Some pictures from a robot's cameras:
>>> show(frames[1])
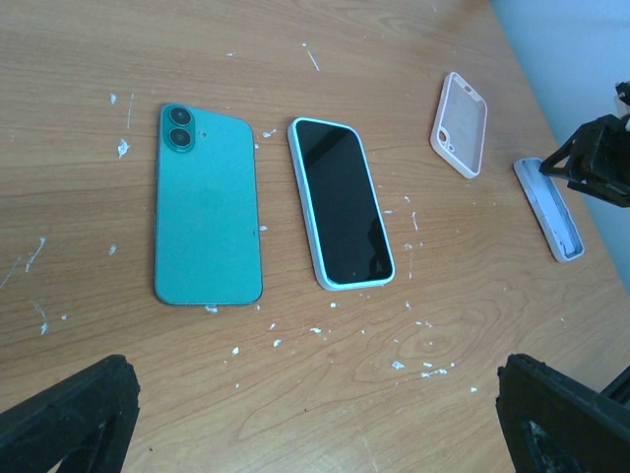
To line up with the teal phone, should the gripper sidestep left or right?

left

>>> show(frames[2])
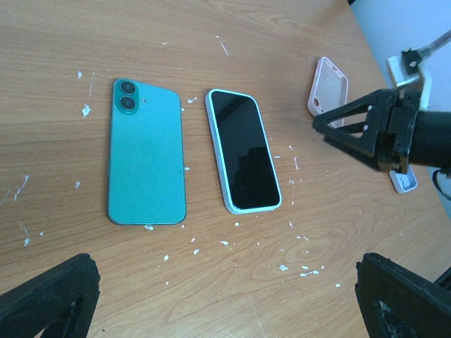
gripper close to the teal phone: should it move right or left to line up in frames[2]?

left

